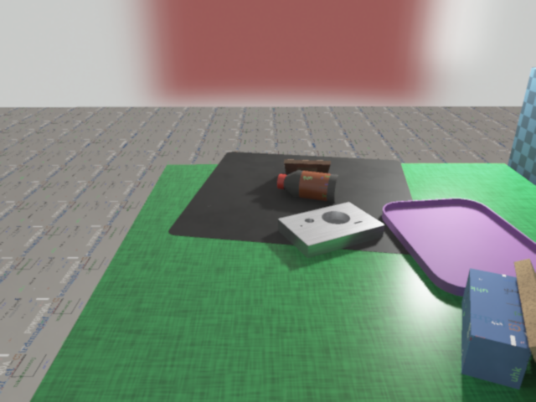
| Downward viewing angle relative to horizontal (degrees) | 25 |
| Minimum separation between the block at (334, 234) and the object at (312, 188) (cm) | 3.5 |
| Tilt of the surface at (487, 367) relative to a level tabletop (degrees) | 90 |
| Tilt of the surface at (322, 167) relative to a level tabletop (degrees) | 36 |
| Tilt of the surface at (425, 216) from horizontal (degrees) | 0 |
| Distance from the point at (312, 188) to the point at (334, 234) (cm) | 16.3 |
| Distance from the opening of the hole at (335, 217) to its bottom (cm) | 1.6 |
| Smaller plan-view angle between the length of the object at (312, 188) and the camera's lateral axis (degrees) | 18 |
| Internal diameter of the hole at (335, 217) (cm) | 5.0 |
